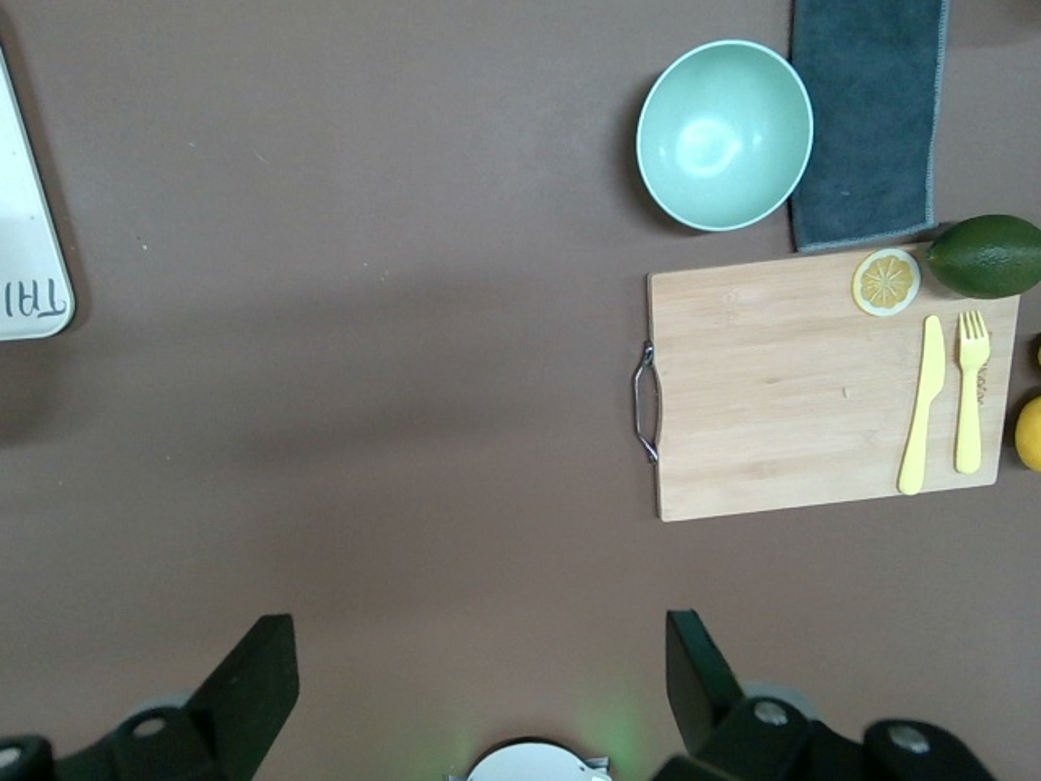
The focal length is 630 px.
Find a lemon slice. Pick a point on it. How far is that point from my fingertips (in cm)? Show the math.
Where the fingertips would meet: at (482, 622), depth ≈ 16.4 cm
Lemon slice: at (887, 280), depth ≈ 54.0 cm
Ahead = object depth - fingertip depth = 54.0 - 16.4 = 37.6 cm
Right of the fingertips ≈ 32.5 cm
Down from the fingertips ≈ -15.7 cm
Total distance = sqrt(ahead^2 + right^2 + down^2) = sqrt(37.6^2 + 32.5^2 + (-15.7)^2) = 52.1 cm
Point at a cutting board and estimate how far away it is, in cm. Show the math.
Position in the image: (786, 386)
Opposite edges: (659, 397), (1008, 357)
Size in the image = sqrt((1008 - 659)^2 + (397 - 357)^2) = 351 px
Real size ≈ 32.2 cm
Depth = focal length * real size / size in the image = 630 * 32.2 / 351 = 57.8 cm
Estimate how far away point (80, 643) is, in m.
0.631
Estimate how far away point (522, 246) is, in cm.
53.4
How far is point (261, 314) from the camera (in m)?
0.543
